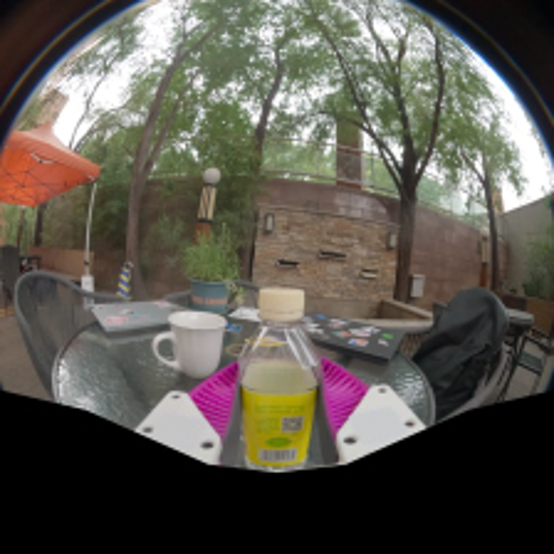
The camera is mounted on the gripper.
So how far away from us is point column 159, row 142 in this picture? [cm] Don't use digits.
Two hundred fifty centimetres
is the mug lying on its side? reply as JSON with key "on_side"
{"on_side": false}
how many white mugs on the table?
just one
How far from the camera would you say the stone wall at column 322, row 248 is? [cm] Don't use digits.
Three hundred twenty-two centimetres
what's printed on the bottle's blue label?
The bottle's label is yellow, not blue, and it has a QR code and a barcode on it.
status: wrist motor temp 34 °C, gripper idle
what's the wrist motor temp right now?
The wrist motor is at 34 °C.
